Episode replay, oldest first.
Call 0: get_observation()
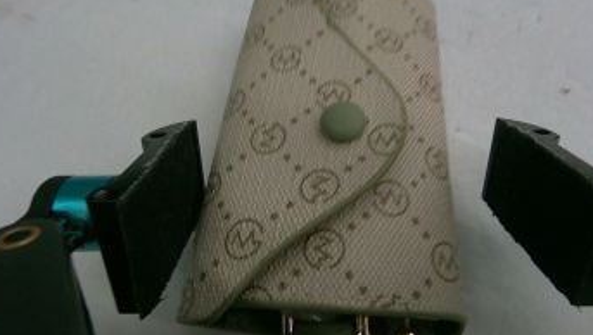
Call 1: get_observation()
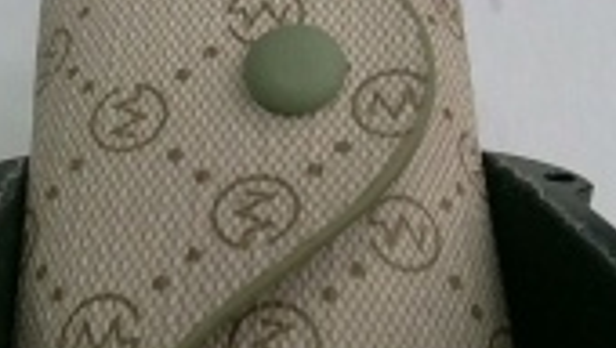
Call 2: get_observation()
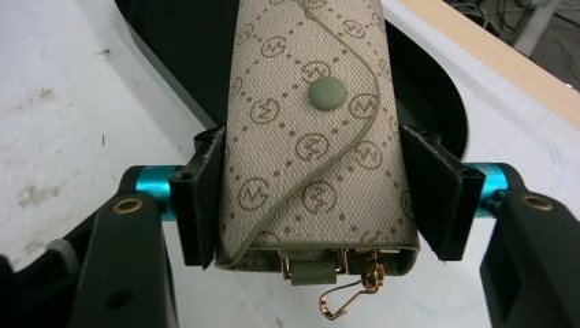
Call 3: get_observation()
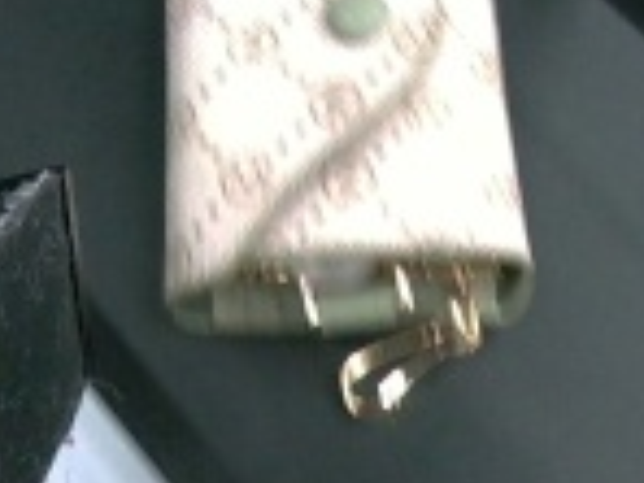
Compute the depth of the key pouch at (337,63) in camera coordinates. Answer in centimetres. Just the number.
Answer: 15.3
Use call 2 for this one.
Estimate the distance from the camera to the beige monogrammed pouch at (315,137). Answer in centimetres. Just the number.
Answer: 8.6
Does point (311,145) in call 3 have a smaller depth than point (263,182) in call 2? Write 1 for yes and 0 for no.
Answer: 0
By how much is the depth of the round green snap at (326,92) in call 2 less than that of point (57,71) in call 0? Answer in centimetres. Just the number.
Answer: 5.3
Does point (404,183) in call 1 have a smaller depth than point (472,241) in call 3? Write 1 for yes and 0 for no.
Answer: 1
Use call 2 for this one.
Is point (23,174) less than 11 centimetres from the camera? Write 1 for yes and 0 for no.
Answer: 0
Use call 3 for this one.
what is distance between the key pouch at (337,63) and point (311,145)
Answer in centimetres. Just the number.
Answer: 1.5
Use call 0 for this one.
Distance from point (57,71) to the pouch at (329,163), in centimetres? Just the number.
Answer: 11.4
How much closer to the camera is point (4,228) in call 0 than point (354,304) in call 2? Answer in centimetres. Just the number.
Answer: 9.6
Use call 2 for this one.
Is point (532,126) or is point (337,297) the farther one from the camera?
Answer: point (532,126)
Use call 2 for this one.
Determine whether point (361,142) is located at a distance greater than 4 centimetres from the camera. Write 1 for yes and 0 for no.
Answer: 1
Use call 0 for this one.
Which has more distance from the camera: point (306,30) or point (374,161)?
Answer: point (306,30)
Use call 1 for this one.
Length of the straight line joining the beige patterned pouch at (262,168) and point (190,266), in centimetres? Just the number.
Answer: 1.3
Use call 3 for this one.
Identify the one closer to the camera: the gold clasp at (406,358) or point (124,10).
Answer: gold clasp at (406,358)
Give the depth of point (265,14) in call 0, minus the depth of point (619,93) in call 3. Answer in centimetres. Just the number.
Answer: -7.9
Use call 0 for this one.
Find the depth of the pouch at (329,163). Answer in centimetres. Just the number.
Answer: 8.4
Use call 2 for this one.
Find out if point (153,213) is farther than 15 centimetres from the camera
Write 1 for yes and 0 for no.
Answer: 0
